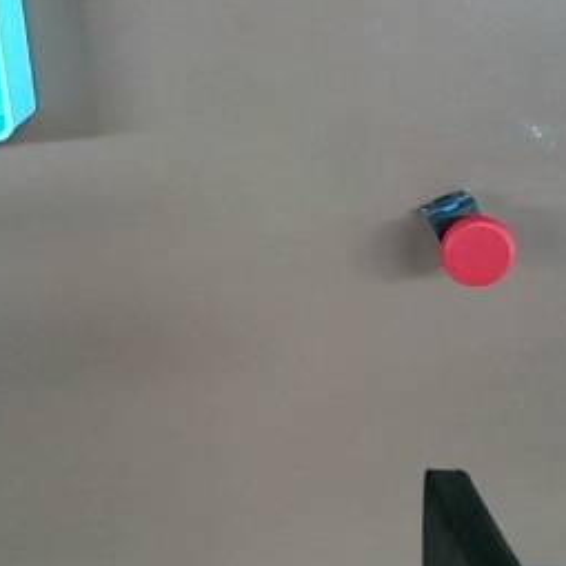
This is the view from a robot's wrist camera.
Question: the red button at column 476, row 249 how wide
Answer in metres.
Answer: 0.038 m

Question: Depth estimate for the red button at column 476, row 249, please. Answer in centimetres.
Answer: 45.3 cm

